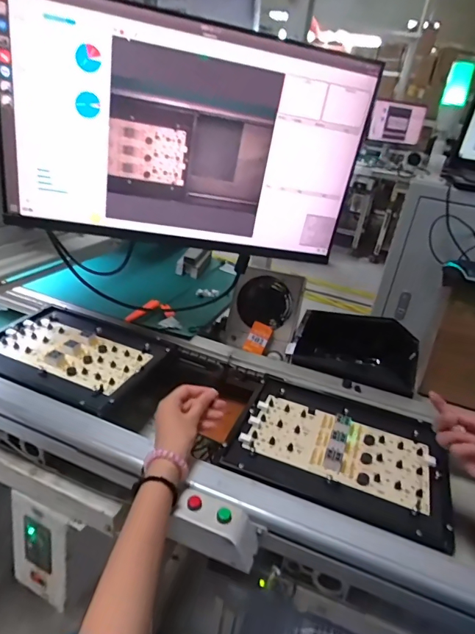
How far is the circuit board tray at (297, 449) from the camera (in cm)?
62.4
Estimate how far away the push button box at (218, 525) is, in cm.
50.4
